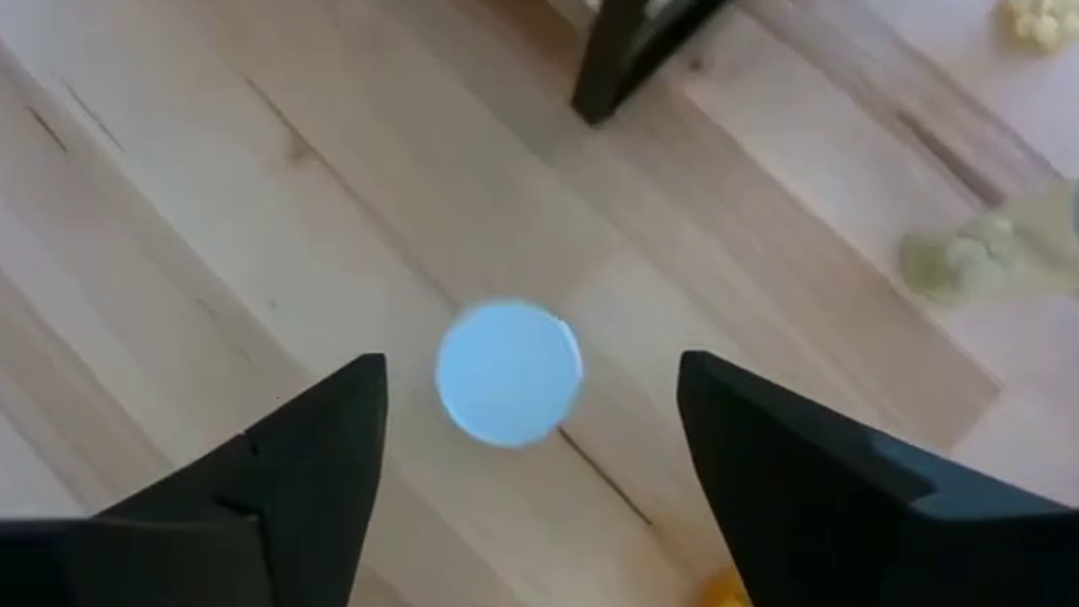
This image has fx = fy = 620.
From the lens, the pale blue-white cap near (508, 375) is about 11.5 centimeters away.
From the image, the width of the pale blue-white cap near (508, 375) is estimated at 2.7 centimeters.
